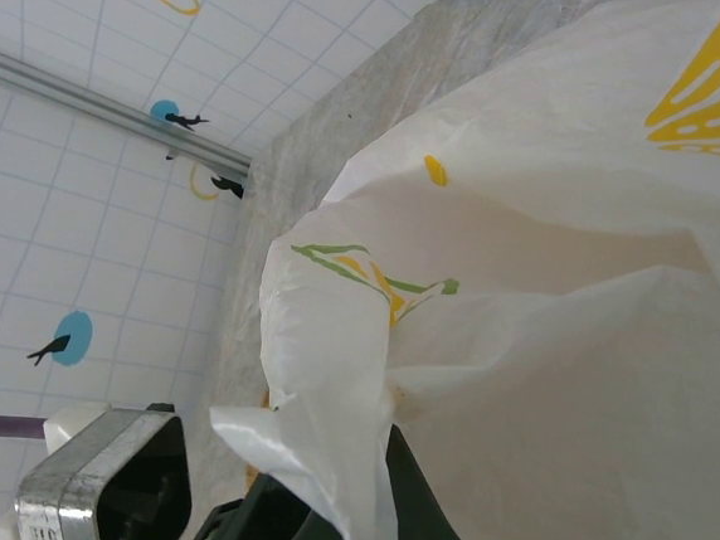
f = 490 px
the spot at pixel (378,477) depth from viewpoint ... 7.5 cm
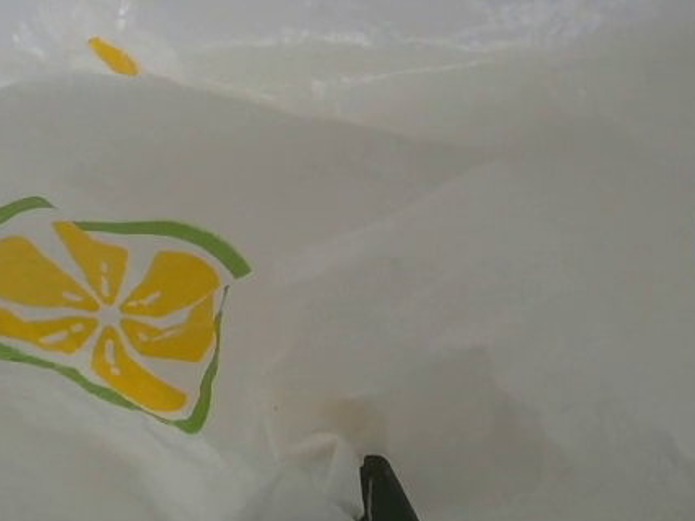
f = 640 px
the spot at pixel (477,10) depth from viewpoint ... 15.6 cm
